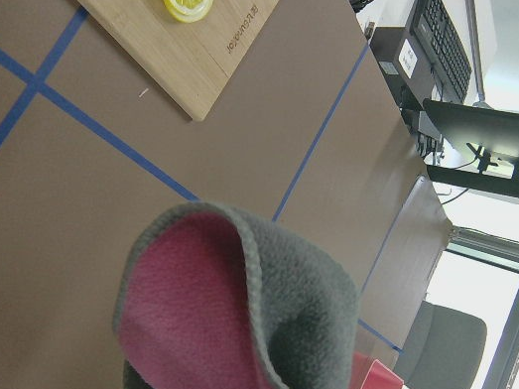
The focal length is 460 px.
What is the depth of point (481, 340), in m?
2.026
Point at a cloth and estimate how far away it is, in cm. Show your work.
Position in the image: (235, 317)
Endpoints: (114, 323), (355, 323)
Size in the image = 355 - 114 = 241 px
Real size: about 10.6 cm
Depth = focal length * real size / size in the image = 460 * 10.6 / 241 = 20.2 cm
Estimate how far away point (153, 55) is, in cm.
46.9
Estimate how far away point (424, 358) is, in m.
2.080
